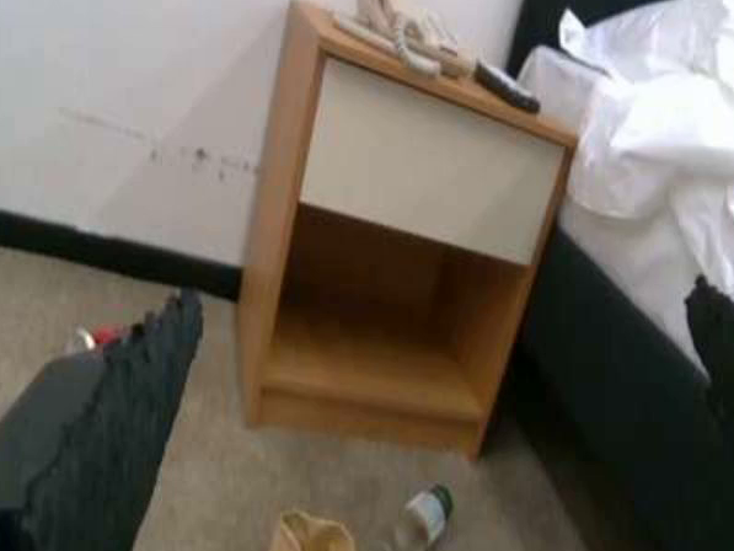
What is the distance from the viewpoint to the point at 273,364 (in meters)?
0.933

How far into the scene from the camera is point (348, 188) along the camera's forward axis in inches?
32.07

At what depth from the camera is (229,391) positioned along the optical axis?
0.966 m

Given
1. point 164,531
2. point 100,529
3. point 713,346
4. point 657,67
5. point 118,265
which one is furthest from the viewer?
point 118,265

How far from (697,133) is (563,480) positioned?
1.905ft

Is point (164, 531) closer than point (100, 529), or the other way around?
point (100, 529)

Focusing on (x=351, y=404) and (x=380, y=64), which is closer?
(x=380, y=64)

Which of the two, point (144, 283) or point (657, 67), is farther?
point (144, 283)

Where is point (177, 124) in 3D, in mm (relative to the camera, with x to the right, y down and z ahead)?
(-328, -195, 1064)

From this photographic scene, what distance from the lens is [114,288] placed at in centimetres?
108.0

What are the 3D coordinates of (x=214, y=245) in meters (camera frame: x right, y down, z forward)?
(-0.289, -0.042, 1.156)

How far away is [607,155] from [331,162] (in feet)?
1.166

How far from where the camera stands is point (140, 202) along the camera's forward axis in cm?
109.6

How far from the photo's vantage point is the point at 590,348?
81.1 cm

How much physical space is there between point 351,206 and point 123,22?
0.468m

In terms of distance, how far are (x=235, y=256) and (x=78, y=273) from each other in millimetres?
273

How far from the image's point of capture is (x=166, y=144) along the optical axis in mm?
1073

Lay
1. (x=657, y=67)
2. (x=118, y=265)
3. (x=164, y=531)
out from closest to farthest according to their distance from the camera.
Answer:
(x=164, y=531)
(x=657, y=67)
(x=118, y=265)

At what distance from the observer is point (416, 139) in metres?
0.809

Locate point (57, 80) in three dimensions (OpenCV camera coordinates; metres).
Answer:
(-0.501, -0.236, 1.000)

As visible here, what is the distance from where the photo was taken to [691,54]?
2.842 feet

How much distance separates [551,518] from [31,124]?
995mm

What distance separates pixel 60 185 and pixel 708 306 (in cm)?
112.1
